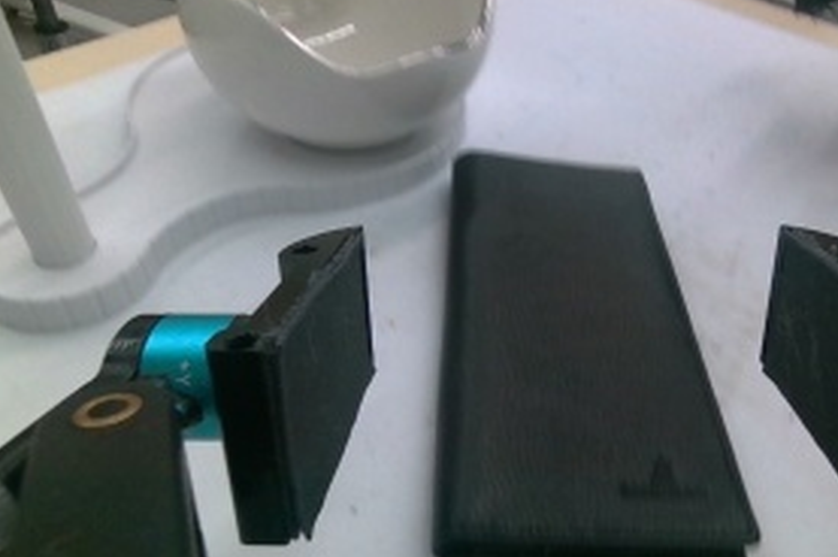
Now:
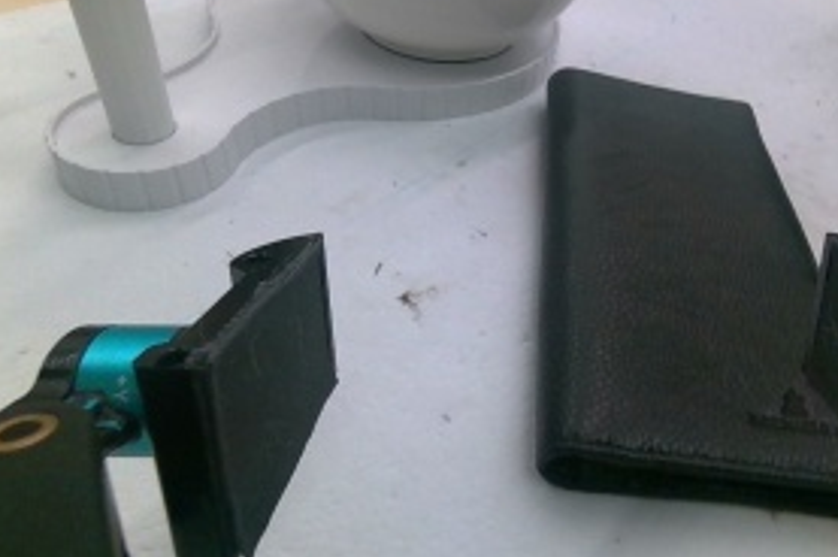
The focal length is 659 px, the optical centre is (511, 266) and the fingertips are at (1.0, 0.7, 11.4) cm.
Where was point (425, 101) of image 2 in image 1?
[335, 193]
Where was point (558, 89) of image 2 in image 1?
[461, 172]
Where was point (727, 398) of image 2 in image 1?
[602, 471]
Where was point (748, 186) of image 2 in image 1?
[635, 254]
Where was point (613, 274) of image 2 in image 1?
[504, 360]
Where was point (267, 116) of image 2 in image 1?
[184, 223]
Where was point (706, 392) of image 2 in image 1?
[583, 467]
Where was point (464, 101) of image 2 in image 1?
[374, 189]
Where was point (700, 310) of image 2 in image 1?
[581, 388]
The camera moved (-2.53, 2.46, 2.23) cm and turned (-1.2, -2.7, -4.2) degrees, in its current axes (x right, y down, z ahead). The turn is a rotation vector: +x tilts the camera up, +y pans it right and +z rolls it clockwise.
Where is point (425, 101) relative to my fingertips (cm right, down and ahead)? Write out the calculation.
Same point in image 1: (335, 193)
Lens distortion: small
Without the rotation = (335, 193) rotated by (1.2, 2.7, 4.2) degrees = (374, 168)
Disparity in y = 168 - 101 = 67 px
Pixels from centre = 168 - 266 = -98 px
Depth = (focal length · move down - pixels from centre · move ahead) / disparity = (659 · 2.46 - (-98) · 2.23) / 67 = (1621.14 - (-218.54)) / 67 = 1839.68 / 67 = 27.5 cm
Right of the camera = (x - centre x) · depth / focal length = (425 - 511) · 27.5 / 659 = -3.6 cm
Down from the camera = (y - centre y) · depth / focal length = (101 - 266) · 27.5 / 659 = -6.9 cm
From the fingertips = (right, down, depth) - fingertips = (-3.6, -6.9, 27.5) - (1.0, 0.7, 11.4) = (-4.6, -7.6, 16.1) cm
If I closed now, would that point be between the fingertips? no
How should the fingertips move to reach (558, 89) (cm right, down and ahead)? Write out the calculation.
Same point in image 1: (461, 172)
Lens distortion: small
Without the rotation = (461, 172) rotated by (1.2, 2.7, 4.2) degrees = (500, 156)
Disparity in y = 156 - 89 = 67 px
Pixels from centre = 156 - 266 = -110 px
Depth = (focal length · move down - pixels from centre · move ahead) / disparity = (659 · 2.46 - (-110) · 2.23) / 67 = (1621.14 - (-245.3)) / 67 = 1866.44 / 67 = 27.9 cm
Right of the camera = (x - centre x) · depth / focal length = (558 - 511) · 27.9 / 659 = 2.0 cm
Down from the camera = (y - centre y) · depth / focal length = (89 - 266) · 27.9 / 659 = -7.5 cm
From the fingertips = (right, down, depth) - fingertips = (2.0, -7.5, 27.9) - (1.0, 0.7, 11.4) = (1.0, -8.2, 16.5) cm
If I closed now, would that point be between the fingertips? no
